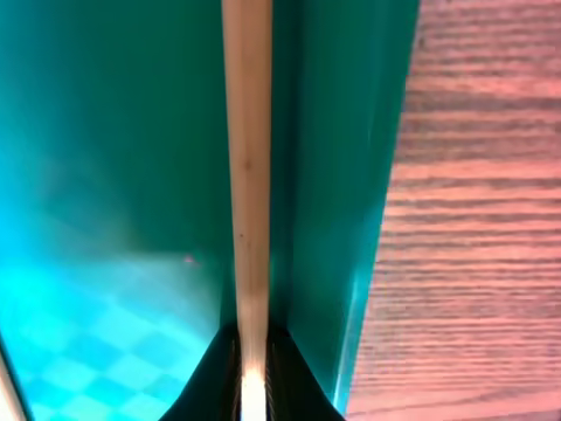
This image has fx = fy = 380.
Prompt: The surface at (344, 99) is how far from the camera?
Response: Its depth is about 6.7 cm.

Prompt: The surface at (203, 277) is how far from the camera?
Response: Its depth is about 8.4 cm.

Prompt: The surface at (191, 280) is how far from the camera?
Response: Its depth is about 8.4 cm.

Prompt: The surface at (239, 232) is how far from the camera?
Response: Its depth is about 7.4 cm.

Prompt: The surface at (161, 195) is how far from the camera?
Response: Its depth is about 7.3 cm.

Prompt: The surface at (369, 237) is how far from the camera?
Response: Its depth is about 8.2 cm.

